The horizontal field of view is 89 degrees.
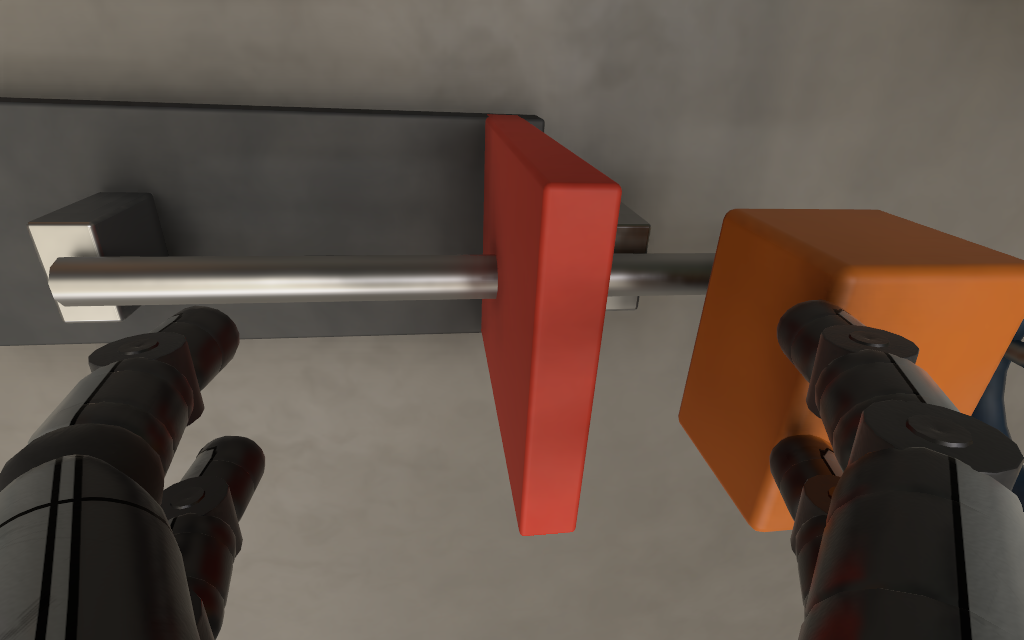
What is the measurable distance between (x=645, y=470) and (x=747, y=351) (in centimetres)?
26.9

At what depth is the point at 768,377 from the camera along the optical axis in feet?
0.504

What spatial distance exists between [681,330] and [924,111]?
0.618 ft

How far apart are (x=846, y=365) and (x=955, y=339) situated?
0.235 ft

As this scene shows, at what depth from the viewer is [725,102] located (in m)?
0.289

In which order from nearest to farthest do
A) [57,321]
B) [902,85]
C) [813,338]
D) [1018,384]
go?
1. [813,338]
2. [57,321]
3. [902,85]
4. [1018,384]

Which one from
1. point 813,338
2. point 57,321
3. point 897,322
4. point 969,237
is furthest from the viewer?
point 969,237

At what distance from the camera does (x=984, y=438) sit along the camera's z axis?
0.070 meters

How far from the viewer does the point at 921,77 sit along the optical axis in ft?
0.980

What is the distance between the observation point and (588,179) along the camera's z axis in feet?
0.429

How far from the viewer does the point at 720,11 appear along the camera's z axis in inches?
10.56

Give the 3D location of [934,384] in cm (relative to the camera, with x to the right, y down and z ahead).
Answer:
(7.1, 1.1, 8.8)

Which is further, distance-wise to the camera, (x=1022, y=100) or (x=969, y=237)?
(x=969, y=237)

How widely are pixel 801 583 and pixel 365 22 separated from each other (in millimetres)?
274

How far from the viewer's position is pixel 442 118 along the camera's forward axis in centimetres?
25.2

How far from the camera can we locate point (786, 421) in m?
0.147

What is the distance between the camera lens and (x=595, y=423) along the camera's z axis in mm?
380

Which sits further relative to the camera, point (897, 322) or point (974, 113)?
point (974, 113)

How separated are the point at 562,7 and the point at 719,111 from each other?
10.4 cm

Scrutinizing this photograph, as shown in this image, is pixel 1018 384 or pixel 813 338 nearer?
pixel 813 338

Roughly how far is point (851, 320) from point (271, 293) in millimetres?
196

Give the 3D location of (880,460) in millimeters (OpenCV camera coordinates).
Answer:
(47, 18, 67)

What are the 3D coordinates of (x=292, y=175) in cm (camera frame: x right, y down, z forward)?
(-10.7, -7.0, 25.4)
